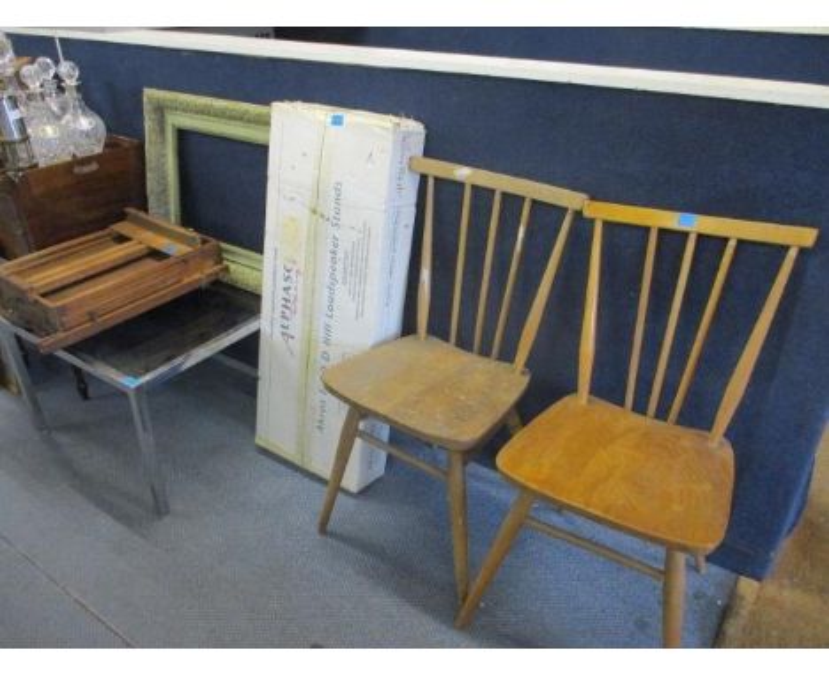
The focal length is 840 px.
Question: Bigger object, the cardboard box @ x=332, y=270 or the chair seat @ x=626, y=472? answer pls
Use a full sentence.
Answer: Going by longest dimension, the larger of the cardboard box @ x=332, y=270 and the chair seat @ x=626, y=472 is the cardboard box.

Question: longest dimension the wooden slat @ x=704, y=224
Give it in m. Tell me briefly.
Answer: The estimated length of the wooden slat @ x=704, y=224 is 0.42 m.

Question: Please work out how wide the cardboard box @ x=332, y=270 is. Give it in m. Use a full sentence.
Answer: The span of the cardboard box @ x=332, y=270 from edge to edge is 0.30 m.

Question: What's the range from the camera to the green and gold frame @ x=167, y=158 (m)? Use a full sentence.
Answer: The green and gold frame @ x=167, y=158 has a depth from the camera of 2.17 m.

